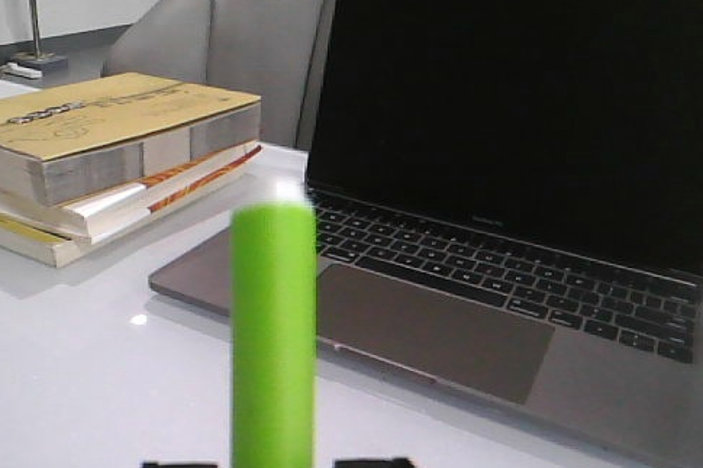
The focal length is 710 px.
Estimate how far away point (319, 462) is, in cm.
31.1
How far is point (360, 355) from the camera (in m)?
0.371
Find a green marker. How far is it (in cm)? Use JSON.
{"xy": [273, 232], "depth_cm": 11.0}
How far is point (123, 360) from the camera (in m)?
0.367
